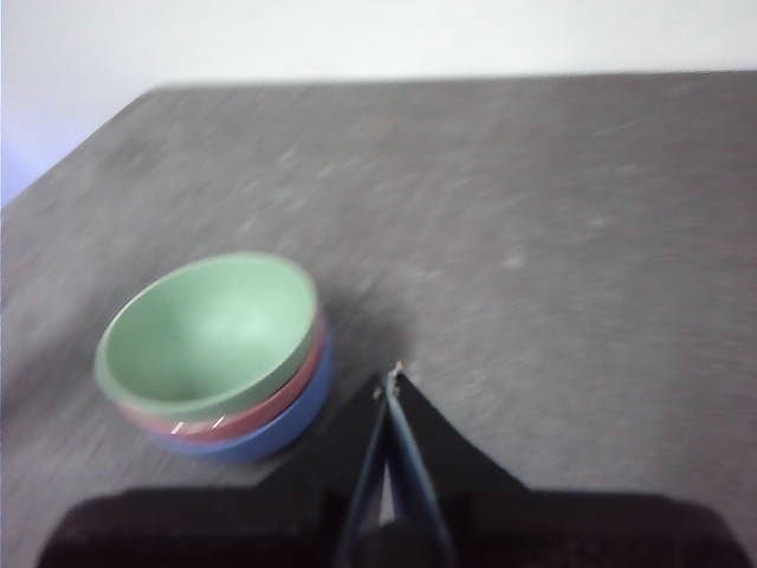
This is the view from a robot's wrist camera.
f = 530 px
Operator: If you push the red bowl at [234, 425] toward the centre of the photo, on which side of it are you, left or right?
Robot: left
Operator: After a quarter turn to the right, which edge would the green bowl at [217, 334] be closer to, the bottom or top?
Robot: top
